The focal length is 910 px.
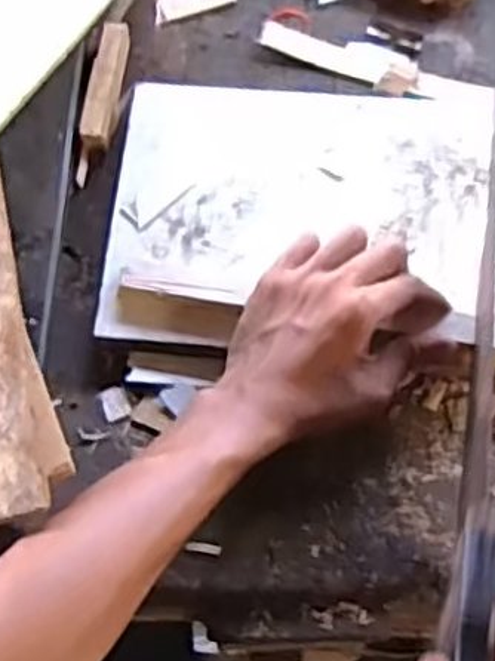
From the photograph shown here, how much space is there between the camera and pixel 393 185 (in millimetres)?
584

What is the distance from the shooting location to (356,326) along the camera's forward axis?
1.595ft

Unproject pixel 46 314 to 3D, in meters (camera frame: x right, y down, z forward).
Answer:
(-0.121, -0.009, 0.553)

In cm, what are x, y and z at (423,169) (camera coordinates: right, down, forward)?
(11.4, -10.4, 58.9)

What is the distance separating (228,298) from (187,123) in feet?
0.457

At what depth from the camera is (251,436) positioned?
473mm

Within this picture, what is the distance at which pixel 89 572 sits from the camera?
390 mm

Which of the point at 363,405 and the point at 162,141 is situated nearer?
the point at 363,405

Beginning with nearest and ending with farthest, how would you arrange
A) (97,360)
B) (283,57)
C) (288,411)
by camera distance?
(288,411)
(97,360)
(283,57)

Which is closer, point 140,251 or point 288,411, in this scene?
point 288,411

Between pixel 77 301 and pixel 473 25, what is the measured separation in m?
0.352

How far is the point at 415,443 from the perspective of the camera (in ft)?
1.743

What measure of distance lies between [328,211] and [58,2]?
0.677 feet

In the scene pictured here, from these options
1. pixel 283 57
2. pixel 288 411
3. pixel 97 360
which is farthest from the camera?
pixel 283 57

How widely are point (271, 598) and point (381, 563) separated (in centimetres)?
6.4

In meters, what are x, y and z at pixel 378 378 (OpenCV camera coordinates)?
(0.073, 0.027, 0.505)

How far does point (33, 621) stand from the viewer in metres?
0.369

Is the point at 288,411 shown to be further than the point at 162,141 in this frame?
No

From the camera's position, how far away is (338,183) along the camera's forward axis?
586 millimetres

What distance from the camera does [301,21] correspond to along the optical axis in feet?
2.209

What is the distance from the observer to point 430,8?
0.661 meters

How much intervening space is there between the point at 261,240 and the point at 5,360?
191 millimetres

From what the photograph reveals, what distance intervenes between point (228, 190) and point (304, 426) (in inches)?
6.84
